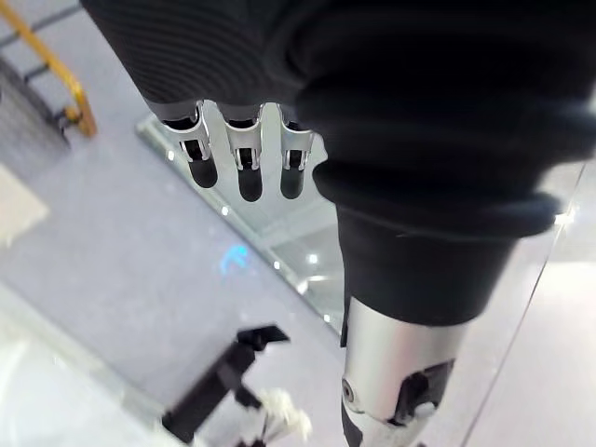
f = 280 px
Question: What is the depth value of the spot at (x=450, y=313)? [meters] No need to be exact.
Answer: 0.11 m

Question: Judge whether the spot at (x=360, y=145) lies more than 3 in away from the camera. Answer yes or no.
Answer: no

